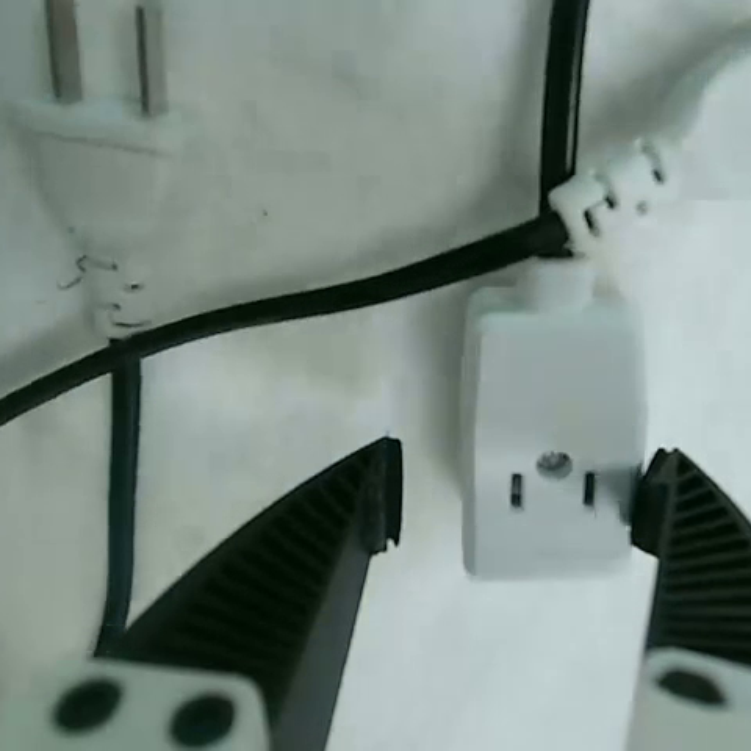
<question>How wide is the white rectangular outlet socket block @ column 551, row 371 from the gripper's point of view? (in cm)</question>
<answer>3.1 centimeters</answer>
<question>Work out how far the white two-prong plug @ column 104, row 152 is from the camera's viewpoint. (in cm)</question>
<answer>12.2 centimeters</answer>
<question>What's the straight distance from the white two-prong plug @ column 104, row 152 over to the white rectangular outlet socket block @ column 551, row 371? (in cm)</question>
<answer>8.5 centimeters</answer>
